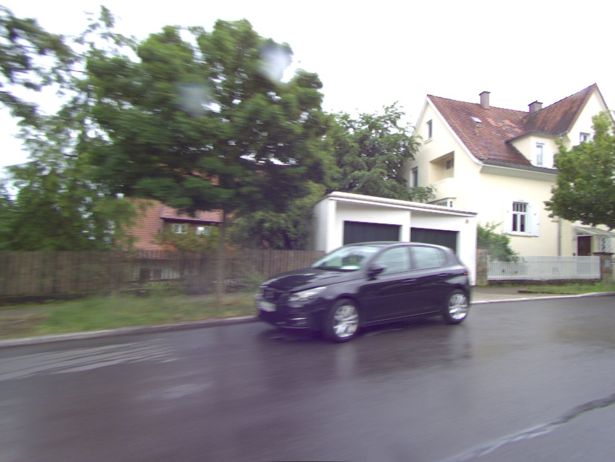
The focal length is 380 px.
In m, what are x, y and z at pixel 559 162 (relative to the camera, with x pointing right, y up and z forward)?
(9.35, 2.45, 14.04)

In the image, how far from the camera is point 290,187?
26.8ft

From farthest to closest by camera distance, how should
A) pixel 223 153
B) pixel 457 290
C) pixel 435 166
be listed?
pixel 435 166
pixel 223 153
pixel 457 290

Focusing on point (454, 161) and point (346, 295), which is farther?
point (454, 161)

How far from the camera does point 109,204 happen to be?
1009 centimetres

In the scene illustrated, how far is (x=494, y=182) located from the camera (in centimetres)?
1954

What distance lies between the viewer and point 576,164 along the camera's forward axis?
15.1 meters

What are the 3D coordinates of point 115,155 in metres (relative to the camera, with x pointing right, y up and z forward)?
(-3.35, 1.27, 6.65)

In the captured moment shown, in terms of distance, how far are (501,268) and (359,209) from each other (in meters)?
7.06

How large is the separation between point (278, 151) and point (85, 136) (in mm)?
7189

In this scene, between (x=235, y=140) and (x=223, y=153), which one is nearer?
(x=235, y=140)

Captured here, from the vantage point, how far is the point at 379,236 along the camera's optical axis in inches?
563

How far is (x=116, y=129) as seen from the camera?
655 centimetres

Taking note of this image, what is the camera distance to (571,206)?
14041 mm

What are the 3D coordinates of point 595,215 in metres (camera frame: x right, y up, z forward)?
(10.79, 0.57, 14.10)

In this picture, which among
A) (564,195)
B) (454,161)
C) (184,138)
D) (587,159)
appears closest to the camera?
(184,138)

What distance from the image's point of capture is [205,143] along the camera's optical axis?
21.3 feet

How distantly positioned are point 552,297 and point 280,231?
29.7ft

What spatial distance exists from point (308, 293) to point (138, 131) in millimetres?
3727

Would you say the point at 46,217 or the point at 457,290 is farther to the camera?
the point at 46,217

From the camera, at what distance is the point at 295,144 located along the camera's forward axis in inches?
297

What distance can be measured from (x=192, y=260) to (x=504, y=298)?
866 cm

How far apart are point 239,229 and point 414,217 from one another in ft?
22.5
